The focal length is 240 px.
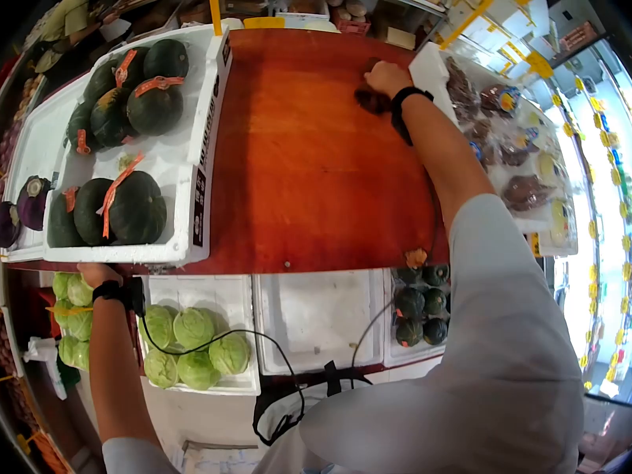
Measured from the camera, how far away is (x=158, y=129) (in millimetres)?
322

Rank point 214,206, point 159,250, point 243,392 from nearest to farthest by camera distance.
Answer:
point 159,250 < point 214,206 < point 243,392

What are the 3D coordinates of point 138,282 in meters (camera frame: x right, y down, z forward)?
(-0.306, 0.075, 0.332)

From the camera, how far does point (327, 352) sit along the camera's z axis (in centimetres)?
77.3

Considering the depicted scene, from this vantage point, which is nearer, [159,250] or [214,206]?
[159,250]

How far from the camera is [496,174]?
0.486 meters

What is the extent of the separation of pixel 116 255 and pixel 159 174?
0.170 m

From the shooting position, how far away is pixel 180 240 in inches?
10.66

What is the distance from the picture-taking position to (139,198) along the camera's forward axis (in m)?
0.266

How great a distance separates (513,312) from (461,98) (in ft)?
1.557

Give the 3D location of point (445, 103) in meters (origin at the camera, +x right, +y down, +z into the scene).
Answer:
(0.266, -0.281, 0.395)

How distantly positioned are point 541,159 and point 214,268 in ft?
3.267

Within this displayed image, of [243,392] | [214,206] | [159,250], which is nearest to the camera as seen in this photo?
[159,250]

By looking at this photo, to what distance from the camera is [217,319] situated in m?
0.755

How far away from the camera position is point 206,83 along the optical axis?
314mm

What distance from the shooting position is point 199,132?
0.305 metres

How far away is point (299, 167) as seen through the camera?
421mm

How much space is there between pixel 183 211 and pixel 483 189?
0.360 metres

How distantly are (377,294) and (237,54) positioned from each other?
0.842 meters

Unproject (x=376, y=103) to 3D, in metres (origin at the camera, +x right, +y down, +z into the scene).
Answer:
(0.120, -0.272, 0.430)

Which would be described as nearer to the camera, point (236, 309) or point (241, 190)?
point (241, 190)

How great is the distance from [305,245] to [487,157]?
37.0 cm
